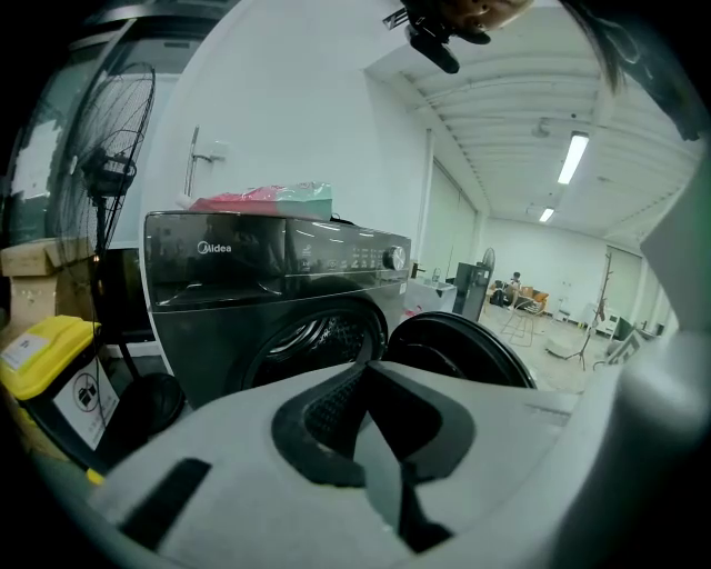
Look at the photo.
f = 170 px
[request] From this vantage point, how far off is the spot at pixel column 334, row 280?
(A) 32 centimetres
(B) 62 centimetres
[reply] A
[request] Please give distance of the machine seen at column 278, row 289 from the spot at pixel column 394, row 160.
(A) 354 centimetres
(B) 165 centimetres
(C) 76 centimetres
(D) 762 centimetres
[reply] B
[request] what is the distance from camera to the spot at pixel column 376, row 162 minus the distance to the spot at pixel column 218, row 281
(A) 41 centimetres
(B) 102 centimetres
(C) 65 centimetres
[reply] B
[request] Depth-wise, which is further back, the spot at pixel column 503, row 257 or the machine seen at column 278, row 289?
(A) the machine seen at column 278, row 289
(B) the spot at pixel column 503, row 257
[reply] B
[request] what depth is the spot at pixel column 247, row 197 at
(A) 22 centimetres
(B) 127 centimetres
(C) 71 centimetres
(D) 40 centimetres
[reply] A
